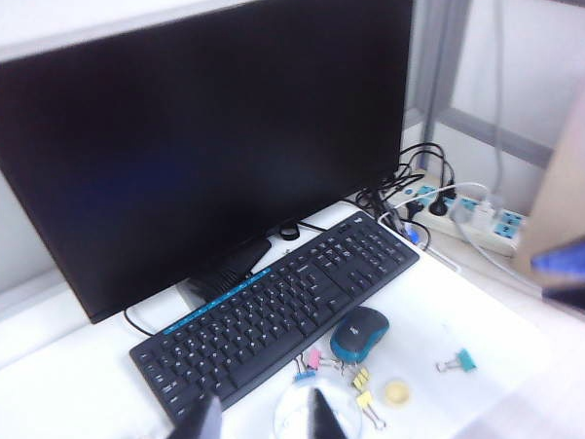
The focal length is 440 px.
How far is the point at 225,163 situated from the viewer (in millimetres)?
567

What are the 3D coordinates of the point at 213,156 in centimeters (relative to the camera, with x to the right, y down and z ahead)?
(-9.7, -7.8, 55.1)

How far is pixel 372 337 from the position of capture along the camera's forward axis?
59.6 cm

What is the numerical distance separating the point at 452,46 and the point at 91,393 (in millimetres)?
835

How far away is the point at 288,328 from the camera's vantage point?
62.3cm

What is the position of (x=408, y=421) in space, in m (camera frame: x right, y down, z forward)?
(0.142, 0.248, 0.535)

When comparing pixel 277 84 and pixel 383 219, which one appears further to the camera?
pixel 383 219

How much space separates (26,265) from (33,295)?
4.3 centimetres

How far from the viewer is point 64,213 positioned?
48.2cm

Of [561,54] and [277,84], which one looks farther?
[561,54]

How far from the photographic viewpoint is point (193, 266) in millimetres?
630

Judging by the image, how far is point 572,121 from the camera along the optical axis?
58.7cm

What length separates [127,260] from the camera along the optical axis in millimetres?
561

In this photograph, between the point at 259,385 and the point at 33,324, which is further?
the point at 33,324

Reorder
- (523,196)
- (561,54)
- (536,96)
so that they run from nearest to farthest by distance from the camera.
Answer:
(561,54) < (536,96) < (523,196)

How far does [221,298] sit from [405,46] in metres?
0.46

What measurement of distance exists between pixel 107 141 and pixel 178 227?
0.15m

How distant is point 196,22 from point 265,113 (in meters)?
0.14

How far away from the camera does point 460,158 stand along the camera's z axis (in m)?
0.94

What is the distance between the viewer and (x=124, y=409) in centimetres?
57.4

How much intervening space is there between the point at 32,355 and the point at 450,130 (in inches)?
33.91

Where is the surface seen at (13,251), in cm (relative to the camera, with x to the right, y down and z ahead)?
(-36.7, 4.2, 59.6)

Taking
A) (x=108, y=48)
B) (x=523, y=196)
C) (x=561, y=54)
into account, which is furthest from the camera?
(x=523, y=196)
